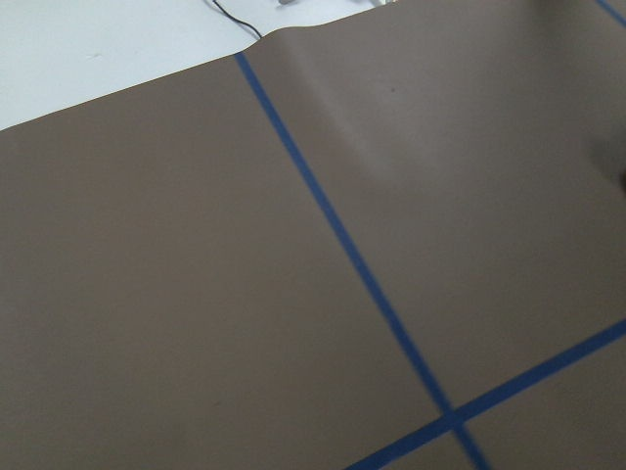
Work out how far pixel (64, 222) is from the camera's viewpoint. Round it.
15 in
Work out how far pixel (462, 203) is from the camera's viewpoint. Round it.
15 in
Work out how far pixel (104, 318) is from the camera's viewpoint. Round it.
14 in
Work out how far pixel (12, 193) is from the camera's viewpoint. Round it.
16 in
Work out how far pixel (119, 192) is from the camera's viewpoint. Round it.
16 in
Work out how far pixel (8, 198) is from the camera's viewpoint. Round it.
16 in
